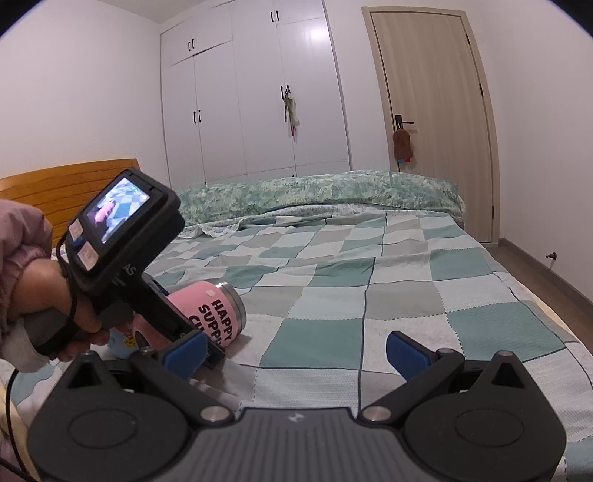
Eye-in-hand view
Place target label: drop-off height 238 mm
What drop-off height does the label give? The label gives a drop-off height of 238 mm.
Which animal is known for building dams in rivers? The beaver
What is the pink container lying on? The bed
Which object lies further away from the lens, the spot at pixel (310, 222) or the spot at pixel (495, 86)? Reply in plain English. I'd go with the spot at pixel (495, 86).
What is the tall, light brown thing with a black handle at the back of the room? A door
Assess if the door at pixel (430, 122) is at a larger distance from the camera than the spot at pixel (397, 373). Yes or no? yes
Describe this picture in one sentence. A hand holds a black gripper device with a small screen around a pink container on a checkered bed, in a room with white cupboards and a wooden door.
